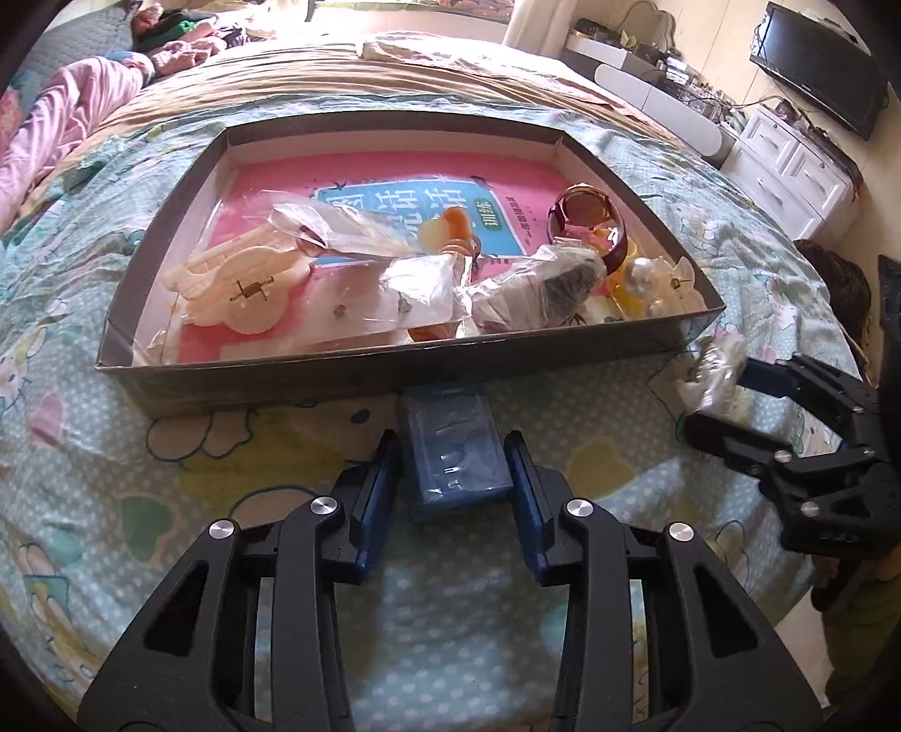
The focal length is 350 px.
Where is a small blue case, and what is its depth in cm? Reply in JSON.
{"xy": [454, 445], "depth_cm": 10.4}
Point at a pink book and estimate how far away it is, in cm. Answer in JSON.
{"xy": [395, 186], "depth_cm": 21.1}
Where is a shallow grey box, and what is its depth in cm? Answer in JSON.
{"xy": [293, 375], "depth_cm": 10.1}
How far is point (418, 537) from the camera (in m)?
0.101
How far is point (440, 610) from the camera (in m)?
0.088
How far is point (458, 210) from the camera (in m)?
0.165
